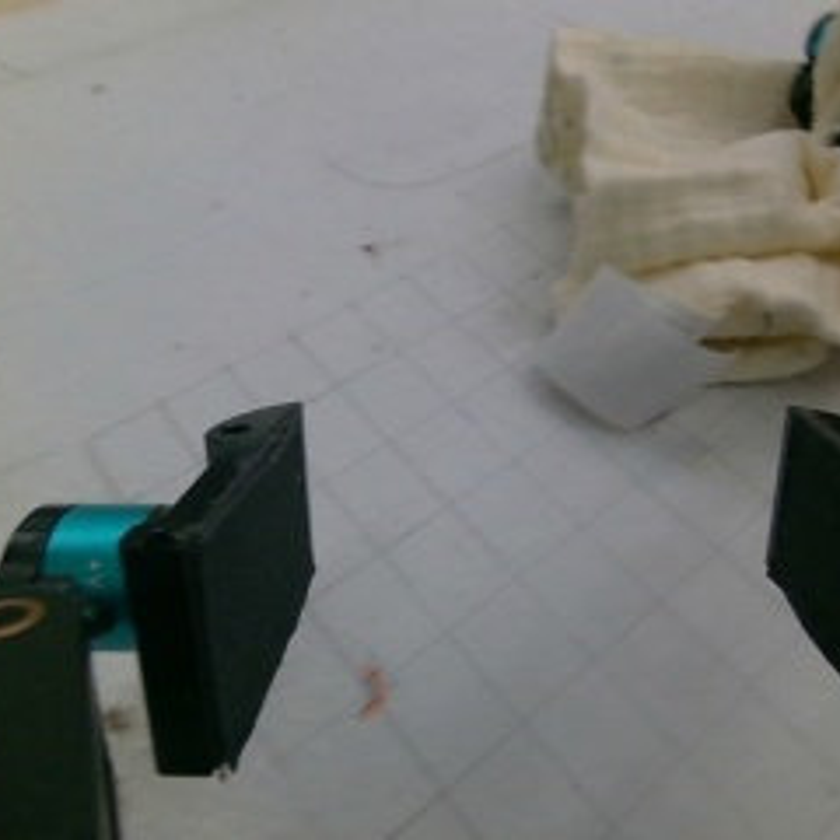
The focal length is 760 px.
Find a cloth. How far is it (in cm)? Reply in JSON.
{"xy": [820, 253], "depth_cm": 19.3}
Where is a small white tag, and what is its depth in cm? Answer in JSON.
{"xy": [624, 358], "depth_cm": 19.2}
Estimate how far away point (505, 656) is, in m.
0.15
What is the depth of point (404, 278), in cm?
22.9
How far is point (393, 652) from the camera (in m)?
0.15
